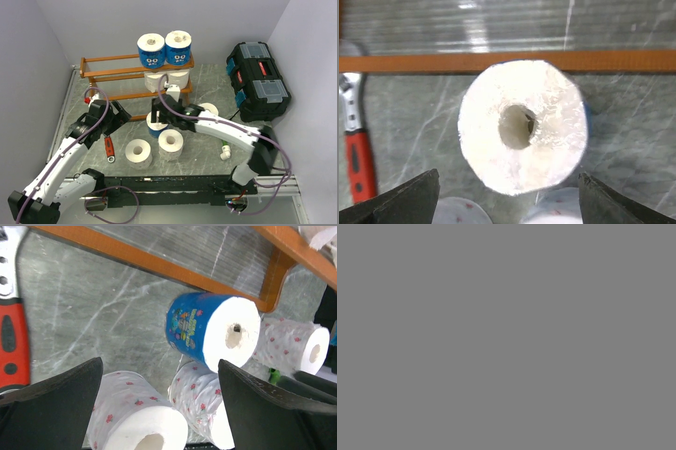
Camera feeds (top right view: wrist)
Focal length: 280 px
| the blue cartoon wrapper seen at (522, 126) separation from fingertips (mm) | 85 |
